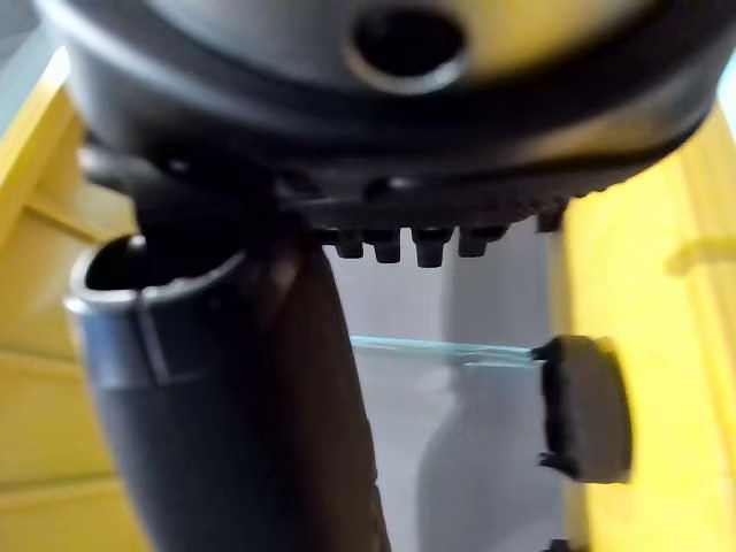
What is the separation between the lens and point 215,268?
0.054 m

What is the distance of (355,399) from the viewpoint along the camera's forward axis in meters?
0.079

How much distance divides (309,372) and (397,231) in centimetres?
6.3

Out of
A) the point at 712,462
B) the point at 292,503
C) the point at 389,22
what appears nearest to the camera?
the point at 389,22

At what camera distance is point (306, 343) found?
6.3 centimetres

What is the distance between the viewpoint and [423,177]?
0.055 meters

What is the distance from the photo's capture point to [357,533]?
3.09 inches

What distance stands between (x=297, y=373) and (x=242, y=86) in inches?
1.76

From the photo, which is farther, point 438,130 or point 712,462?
point 712,462

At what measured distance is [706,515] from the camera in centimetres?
14.5

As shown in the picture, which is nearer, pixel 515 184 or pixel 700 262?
pixel 515 184

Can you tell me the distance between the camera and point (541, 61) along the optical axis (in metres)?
0.046

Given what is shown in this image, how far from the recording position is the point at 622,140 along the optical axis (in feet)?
0.169

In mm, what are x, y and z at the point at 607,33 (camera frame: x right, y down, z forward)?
(30, -32, 45)

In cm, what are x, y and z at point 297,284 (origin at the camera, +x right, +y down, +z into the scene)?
(-1.4, 0.1, 6.1)

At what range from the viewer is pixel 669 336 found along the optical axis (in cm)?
18.0

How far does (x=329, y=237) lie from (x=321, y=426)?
56 millimetres

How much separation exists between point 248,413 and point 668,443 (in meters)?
0.207

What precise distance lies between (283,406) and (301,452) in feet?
0.039

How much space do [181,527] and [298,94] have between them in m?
0.073

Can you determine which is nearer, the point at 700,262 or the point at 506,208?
the point at 506,208

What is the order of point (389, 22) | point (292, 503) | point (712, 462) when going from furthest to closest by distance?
1. point (712, 462)
2. point (292, 503)
3. point (389, 22)

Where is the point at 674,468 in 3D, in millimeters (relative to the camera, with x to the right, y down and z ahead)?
(141, 89, 163)
